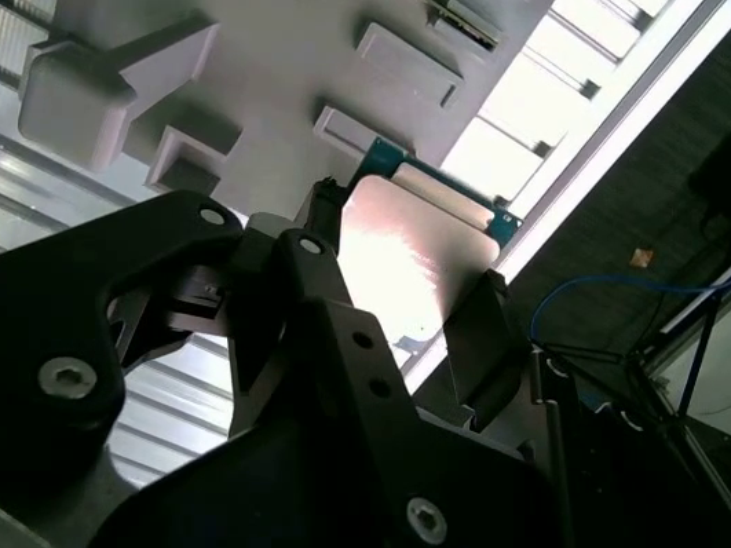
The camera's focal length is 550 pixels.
Relative to the camera, the point at (620, 263) sits at a depth of 129.5 cm.
Of the point at (147, 404) and the point at (724, 409), the more remote from the camera is the point at (724, 409).
The depth of the point at (379, 160) is 14.9 cm.
For the point at (347, 163) versus the point at (164, 277), the deeper object is the point at (347, 163).
Between the point at (147, 404) and the point at (504, 64), the distance is 35.5 cm.
The z-distance from the camera to the point at (504, 64) is 29.1 cm.
The estimated distance from the point at (620, 263) to the point at (724, 409) is 47.0 cm.
